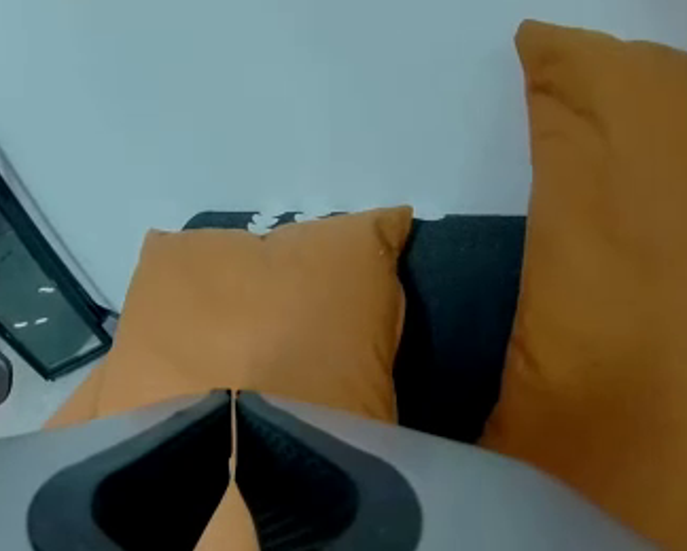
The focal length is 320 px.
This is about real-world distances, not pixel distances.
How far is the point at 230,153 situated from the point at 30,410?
147.0cm

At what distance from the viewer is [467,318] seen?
0.34 m

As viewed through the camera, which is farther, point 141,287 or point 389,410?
point 141,287

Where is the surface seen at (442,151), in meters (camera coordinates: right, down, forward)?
(0.105, -0.123, 0.326)

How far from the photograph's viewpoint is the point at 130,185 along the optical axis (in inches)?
20.23

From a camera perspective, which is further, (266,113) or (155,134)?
(155,134)

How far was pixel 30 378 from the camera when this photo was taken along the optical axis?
1.03 metres

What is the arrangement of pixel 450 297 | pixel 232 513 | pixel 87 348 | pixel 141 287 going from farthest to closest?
pixel 87 348
pixel 141 287
pixel 450 297
pixel 232 513

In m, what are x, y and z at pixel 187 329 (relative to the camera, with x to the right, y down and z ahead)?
(-0.168, 0.064, 0.325)

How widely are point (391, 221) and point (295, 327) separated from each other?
13.7cm

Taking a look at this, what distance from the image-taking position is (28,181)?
2.183ft

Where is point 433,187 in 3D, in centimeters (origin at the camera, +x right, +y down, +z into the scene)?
(10.1, -9.3, 35.7)

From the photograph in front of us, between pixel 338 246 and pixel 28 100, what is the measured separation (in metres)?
0.77

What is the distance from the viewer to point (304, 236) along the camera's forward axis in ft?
1.08

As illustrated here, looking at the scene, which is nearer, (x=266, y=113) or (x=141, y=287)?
(x=266, y=113)

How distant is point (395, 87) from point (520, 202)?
17.3 cm

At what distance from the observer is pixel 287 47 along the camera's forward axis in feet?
0.92

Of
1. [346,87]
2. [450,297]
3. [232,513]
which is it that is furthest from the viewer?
[450,297]

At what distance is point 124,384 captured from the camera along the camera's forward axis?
324 millimetres

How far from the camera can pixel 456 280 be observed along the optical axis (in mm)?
339

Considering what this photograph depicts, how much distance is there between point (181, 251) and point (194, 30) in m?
0.28

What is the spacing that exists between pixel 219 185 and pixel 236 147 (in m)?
0.08

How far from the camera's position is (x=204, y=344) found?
31.4 centimetres
